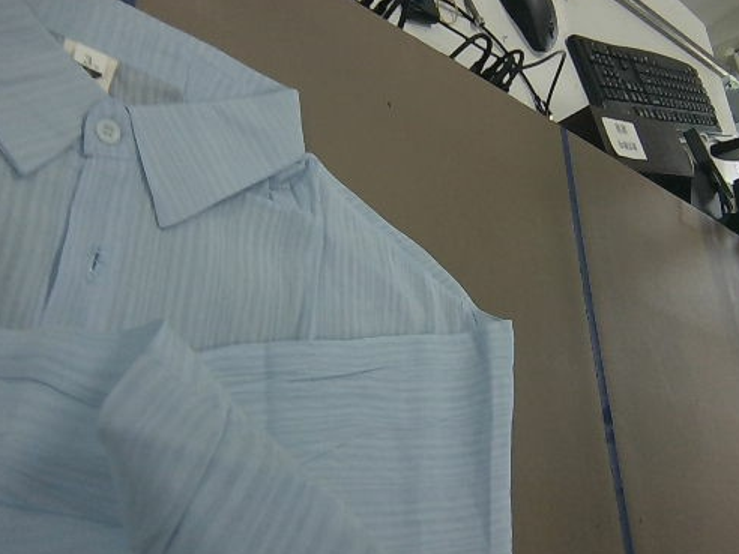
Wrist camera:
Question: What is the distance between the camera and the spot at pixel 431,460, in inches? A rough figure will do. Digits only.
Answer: 16

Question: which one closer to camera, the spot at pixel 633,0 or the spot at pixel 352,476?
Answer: spot at pixel 352,476

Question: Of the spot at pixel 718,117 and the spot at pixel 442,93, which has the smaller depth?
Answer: spot at pixel 442,93

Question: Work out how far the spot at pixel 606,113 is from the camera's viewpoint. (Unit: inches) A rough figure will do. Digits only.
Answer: 32

